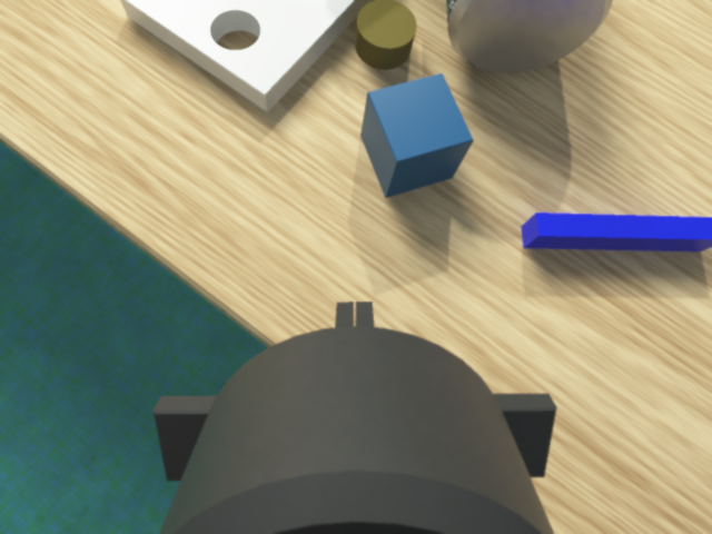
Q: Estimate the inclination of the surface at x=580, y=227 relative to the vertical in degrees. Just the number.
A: 90
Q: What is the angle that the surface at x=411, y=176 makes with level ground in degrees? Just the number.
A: 90
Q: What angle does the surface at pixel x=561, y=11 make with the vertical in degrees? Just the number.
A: 0
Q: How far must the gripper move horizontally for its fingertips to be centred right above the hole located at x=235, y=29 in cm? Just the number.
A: 16.6
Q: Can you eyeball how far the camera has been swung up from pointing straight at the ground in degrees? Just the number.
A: 18
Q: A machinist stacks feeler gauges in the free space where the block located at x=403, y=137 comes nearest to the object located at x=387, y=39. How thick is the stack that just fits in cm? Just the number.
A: 3.3
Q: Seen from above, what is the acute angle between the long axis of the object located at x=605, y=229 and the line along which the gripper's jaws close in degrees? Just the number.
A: 0
